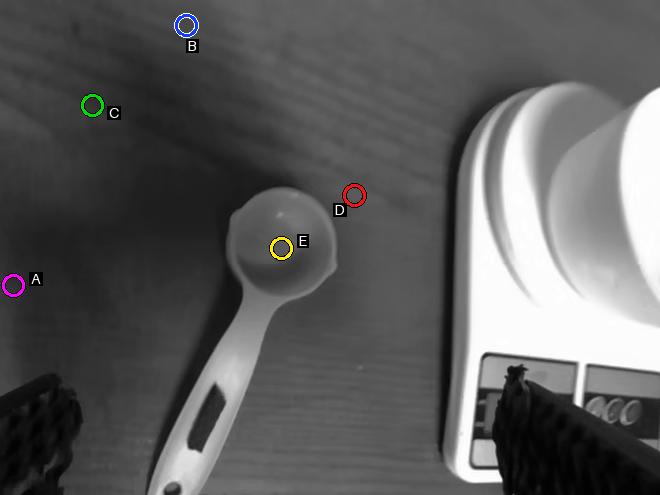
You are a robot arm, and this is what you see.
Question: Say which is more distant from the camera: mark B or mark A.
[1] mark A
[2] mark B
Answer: 2

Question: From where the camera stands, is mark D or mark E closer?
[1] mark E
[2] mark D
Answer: 1

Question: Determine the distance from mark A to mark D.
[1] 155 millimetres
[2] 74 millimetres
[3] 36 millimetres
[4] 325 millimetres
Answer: 1

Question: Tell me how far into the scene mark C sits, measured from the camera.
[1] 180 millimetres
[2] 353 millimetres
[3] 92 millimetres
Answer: 1

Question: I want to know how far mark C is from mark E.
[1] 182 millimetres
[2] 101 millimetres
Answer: 2

